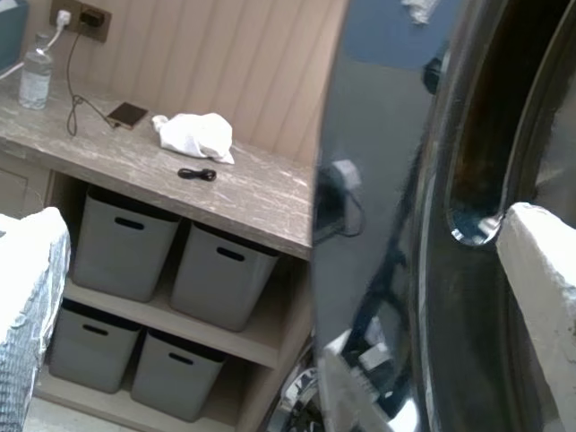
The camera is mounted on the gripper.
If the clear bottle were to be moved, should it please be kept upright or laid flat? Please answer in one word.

Upright

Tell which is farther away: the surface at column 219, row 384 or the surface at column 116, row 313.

My answer is the surface at column 219, row 384.

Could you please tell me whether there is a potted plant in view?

No, there isn't.

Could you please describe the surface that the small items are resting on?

They are resting on a grey-brown countertop with a pale streaked pattern.

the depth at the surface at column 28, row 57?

Depth: 1.39 m.

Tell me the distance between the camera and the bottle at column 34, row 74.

I'd say 1.42 m.

